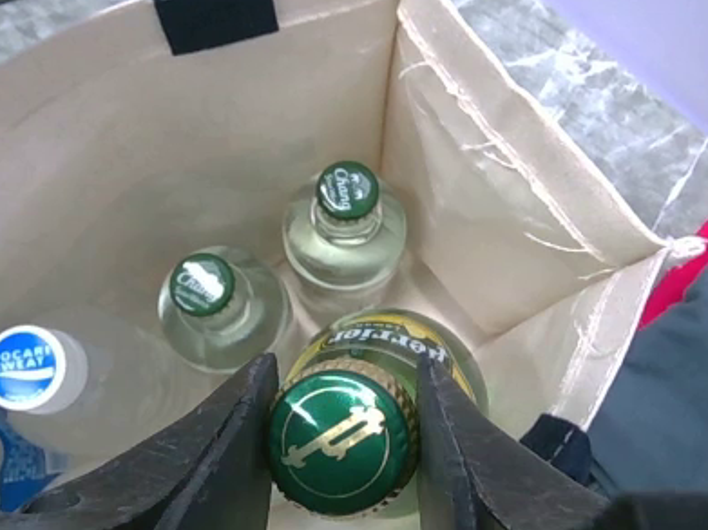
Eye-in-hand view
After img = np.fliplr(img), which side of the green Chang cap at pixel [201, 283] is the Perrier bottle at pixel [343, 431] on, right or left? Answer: left
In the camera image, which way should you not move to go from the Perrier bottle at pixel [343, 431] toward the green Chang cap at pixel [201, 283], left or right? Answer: right
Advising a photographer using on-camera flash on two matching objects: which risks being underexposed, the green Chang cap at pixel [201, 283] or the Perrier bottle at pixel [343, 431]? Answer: the green Chang cap
